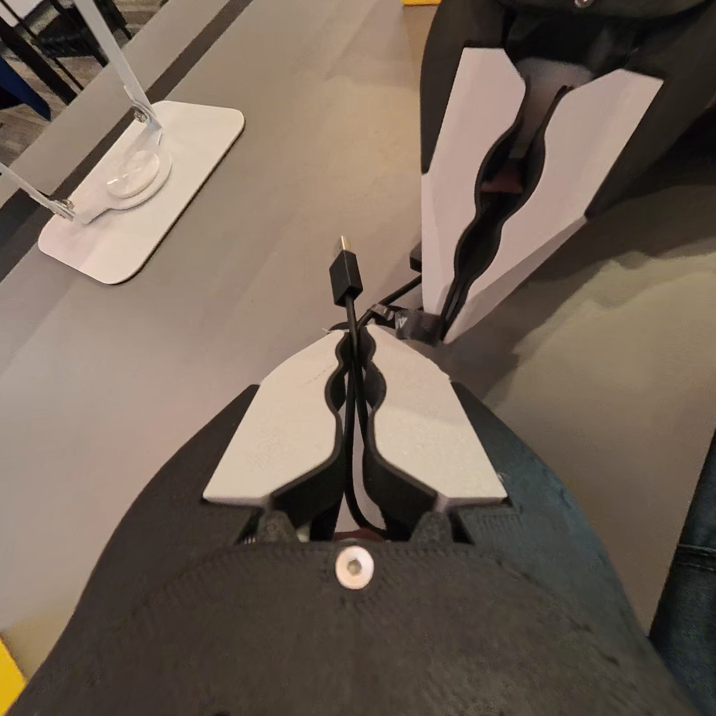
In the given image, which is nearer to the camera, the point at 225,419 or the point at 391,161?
the point at 225,419

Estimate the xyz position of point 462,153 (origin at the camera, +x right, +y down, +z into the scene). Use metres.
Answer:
(0.038, -0.075, 0.111)

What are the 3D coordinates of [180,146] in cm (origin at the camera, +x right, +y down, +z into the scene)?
(-19.2, -22.7, 32.6)

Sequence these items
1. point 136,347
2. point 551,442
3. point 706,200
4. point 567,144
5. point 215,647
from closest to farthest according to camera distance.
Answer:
point 215,647 → point 567,144 → point 551,442 → point 706,200 → point 136,347

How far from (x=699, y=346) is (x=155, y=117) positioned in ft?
1.65

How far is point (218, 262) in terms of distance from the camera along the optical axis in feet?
0.85

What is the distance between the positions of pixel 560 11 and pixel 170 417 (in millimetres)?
279

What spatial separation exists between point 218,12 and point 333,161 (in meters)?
0.38

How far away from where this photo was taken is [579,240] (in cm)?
19.3

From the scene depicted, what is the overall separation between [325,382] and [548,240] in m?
0.09

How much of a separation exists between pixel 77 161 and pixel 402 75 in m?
0.40

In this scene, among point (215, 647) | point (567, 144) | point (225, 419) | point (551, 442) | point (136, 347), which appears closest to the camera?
point (215, 647)

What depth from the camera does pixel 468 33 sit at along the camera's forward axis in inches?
4.12

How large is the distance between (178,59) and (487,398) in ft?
1.87

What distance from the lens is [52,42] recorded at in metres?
1.35

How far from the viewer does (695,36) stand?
8.9 cm

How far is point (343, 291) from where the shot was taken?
0.473 feet

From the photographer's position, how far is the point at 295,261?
9.50 inches

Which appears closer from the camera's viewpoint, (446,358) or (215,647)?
(215,647)

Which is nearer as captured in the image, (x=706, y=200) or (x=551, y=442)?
(x=551, y=442)

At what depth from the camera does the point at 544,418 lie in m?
0.17

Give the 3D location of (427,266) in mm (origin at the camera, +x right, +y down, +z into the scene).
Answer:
(29, -38, 126)

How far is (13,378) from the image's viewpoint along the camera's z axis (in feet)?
0.89
